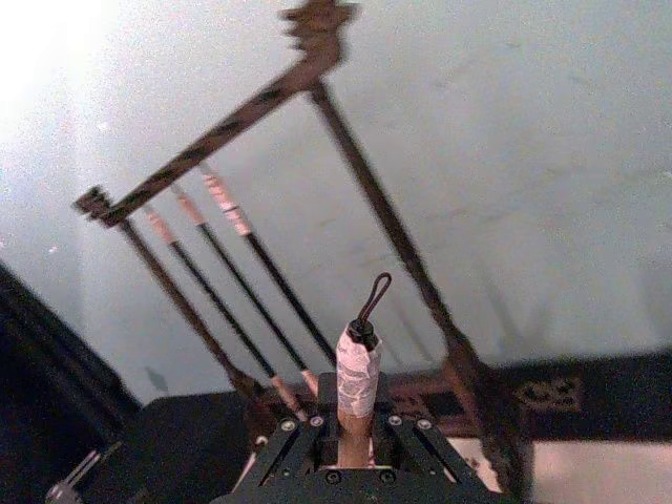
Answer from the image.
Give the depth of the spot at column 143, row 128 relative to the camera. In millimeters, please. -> 473 mm
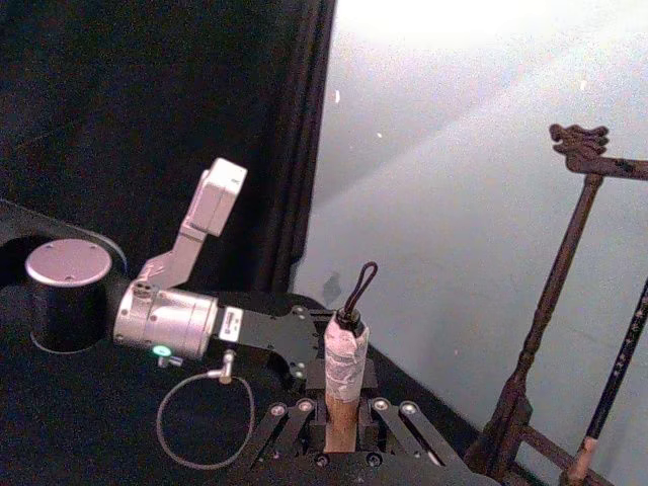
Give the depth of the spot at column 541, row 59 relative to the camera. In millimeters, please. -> 489 mm
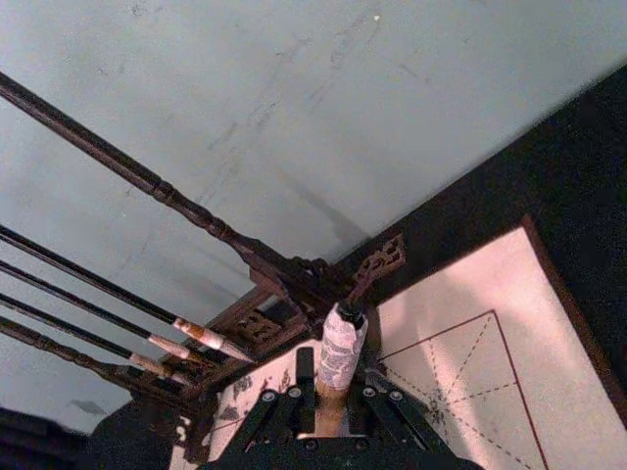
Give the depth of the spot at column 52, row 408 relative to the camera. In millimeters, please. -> 809 mm
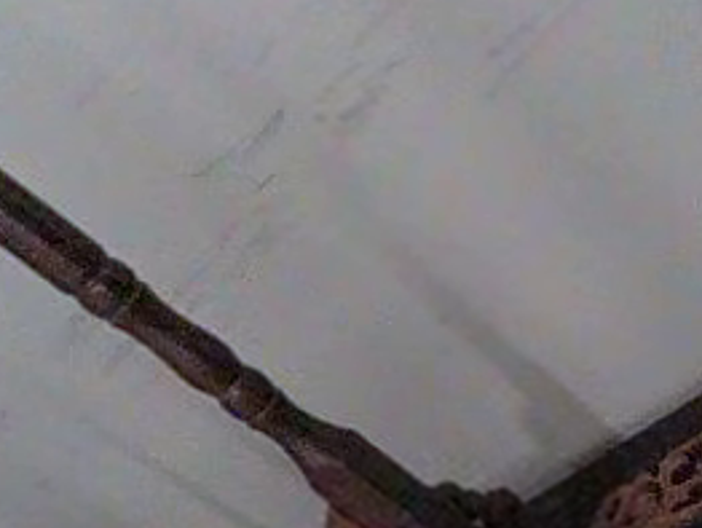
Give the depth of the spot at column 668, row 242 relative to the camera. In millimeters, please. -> 357 mm
